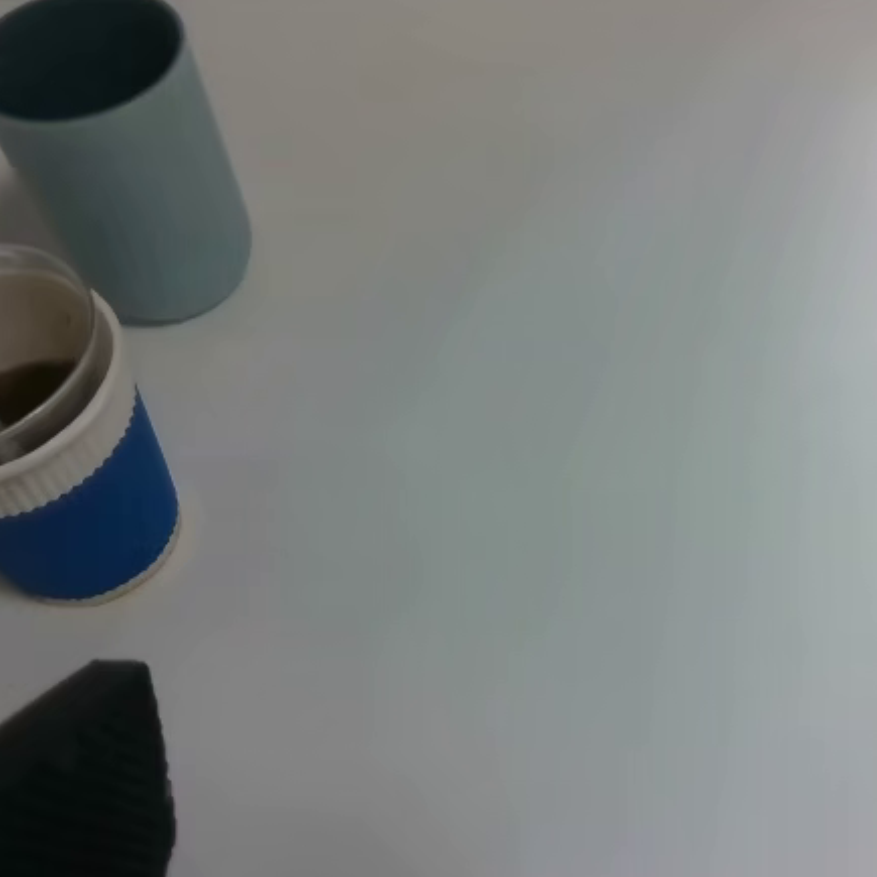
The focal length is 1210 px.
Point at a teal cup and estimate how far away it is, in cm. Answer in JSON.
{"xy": [111, 156], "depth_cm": 38.8}
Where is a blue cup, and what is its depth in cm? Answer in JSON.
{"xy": [51, 460], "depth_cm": 32.1}
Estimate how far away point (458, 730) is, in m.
0.354
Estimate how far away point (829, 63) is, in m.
0.545
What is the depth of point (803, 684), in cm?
35.9
